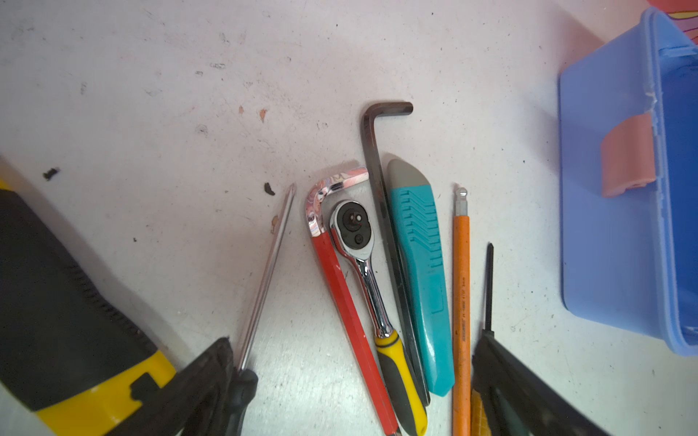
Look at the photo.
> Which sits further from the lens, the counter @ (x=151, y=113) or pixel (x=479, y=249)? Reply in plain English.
Looking at pixel (x=479, y=249) and the counter @ (x=151, y=113), the one further back is pixel (x=479, y=249).
